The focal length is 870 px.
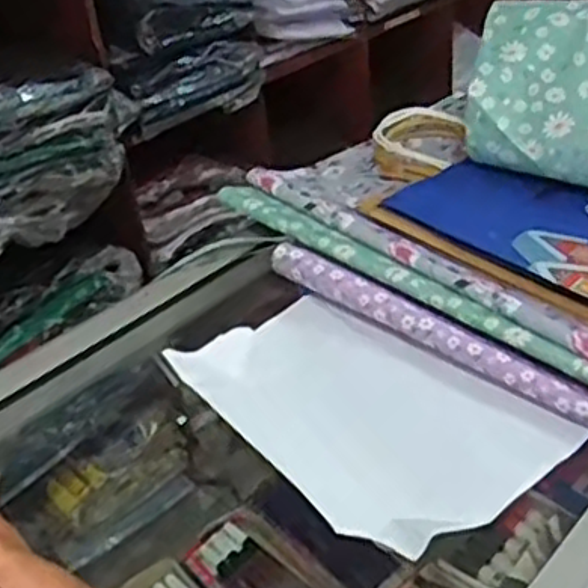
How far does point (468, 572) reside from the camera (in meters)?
0.671

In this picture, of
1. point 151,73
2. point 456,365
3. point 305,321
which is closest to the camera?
point 456,365

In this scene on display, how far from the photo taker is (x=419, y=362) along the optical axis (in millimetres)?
556

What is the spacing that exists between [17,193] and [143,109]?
209 mm

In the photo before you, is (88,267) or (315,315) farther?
(88,267)

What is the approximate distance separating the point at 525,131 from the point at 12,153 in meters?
0.641

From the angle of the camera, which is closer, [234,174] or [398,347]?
[398,347]

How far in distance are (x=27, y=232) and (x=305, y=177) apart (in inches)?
19.24

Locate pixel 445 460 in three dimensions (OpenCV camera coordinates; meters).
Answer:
(0.085, 0.092, 0.493)

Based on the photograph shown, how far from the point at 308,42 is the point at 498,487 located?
102.8cm

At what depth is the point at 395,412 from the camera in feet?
1.726

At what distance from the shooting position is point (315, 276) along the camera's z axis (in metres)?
0.599

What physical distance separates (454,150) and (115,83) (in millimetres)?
538

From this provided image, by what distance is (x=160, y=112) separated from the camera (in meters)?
1.192

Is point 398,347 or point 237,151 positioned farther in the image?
point 237,151

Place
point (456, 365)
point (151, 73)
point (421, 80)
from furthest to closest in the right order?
point (421, 80) → point (151, 73) → point (456, 365)

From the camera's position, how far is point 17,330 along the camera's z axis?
120.2cm

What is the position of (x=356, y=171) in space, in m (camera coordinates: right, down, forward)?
(0.054, -0.107, 0.749)

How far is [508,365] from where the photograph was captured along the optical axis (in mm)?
522

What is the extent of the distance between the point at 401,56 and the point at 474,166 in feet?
2.892

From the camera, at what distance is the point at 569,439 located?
1.629 ft

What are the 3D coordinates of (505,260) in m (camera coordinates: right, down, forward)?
(0.145, -0.023, 0.586)

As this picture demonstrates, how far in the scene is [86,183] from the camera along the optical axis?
3.665 feet
